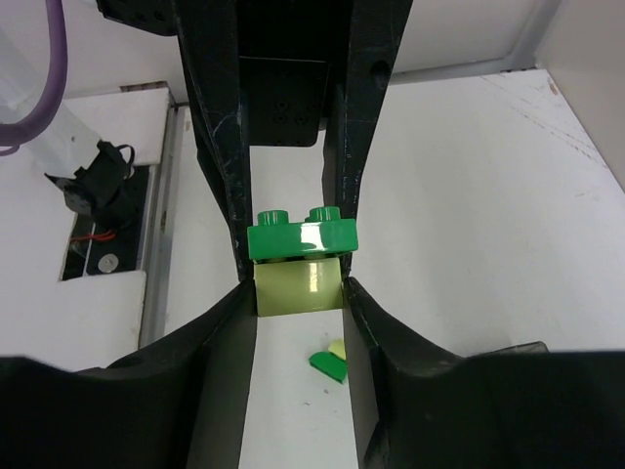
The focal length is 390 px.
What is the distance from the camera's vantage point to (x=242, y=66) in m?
0.164

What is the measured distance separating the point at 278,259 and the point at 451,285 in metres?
0.446

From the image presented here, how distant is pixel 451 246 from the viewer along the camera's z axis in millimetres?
556

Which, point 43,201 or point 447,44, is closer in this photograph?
point 43,201

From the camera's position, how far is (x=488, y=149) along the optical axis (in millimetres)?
642

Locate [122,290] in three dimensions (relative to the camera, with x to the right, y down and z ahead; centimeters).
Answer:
(-27.4, 7.6, 54.8)

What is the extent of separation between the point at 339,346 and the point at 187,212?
32.7 cm

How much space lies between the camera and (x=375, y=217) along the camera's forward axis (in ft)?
1.928

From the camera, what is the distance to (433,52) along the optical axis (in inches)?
31.68

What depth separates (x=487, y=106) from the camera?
27.21 inches

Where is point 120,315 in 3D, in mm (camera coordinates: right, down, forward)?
(-268, 107, 530)

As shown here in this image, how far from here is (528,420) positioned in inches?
1.20

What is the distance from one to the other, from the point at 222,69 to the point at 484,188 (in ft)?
1.831

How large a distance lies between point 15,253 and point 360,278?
53.1cm

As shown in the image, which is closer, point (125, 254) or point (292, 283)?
point (292, 283)

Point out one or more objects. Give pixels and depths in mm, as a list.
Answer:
- pale yellow-green brick (298, 286): 140 mm
- green brick (301, 237): 125 mm

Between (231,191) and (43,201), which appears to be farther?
(43,201)

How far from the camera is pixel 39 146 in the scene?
0.436m
